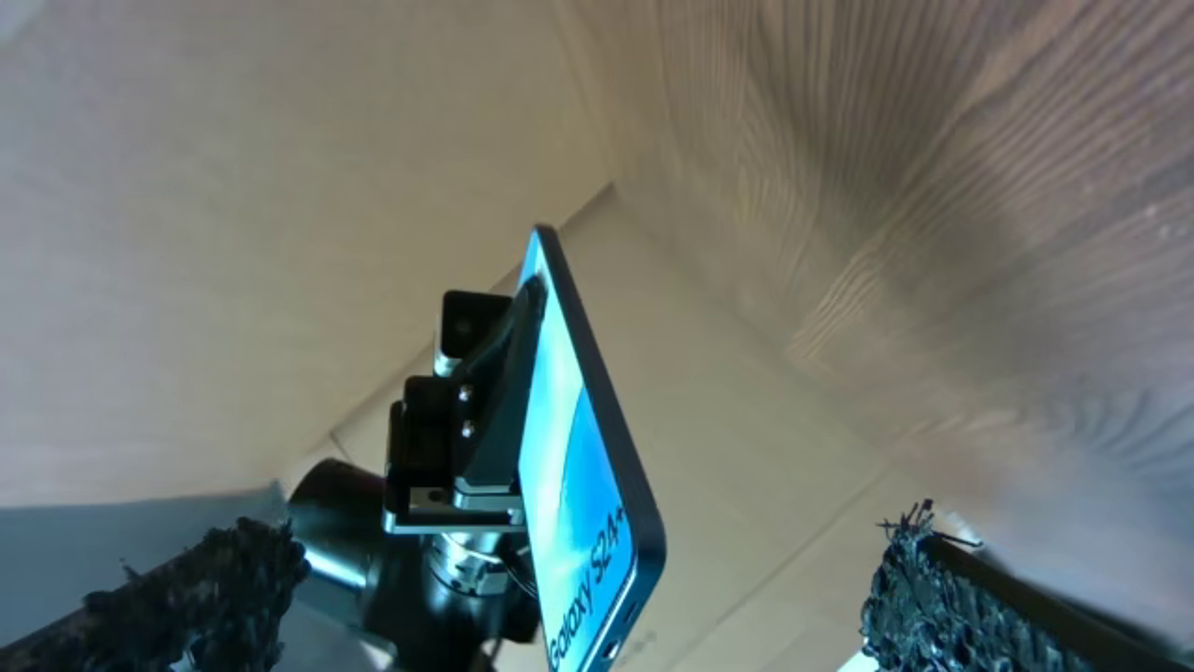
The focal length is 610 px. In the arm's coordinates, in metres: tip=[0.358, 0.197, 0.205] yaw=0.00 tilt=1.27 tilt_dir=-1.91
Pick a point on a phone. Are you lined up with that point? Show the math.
Phone: at (594, 521)
Where the gripper would land if lowered straight down: above the picture
Gap right in the picture ≈ 0.007 m
Gap up in the picture ≈ -0.051 m
Picture right, in the arm's axes = (cos(yaw), sin(yaw)) = (cos(0.00), sin(0.00)) = (1.000, 0.000)
Picture up, in the arm's axes = (-sin(yaw), cos(yaw)) = (0.000, 1.000)
Move = gap right × picture right + gap up × picture up = 0.007 × (1.000, 0.000) + (-0.051) × (0.000, 1.000) = (0.007, -0.051) m
Goal = tip + move = (0.358, 0.197) + (0.007, -0.051) = (0.365, 0.146) m
Length of the move = √(0.007² + (-0.051)²) = 0.051 m
Lined up (within 0.02 m)? 0.051 ≥ 0.02, so no
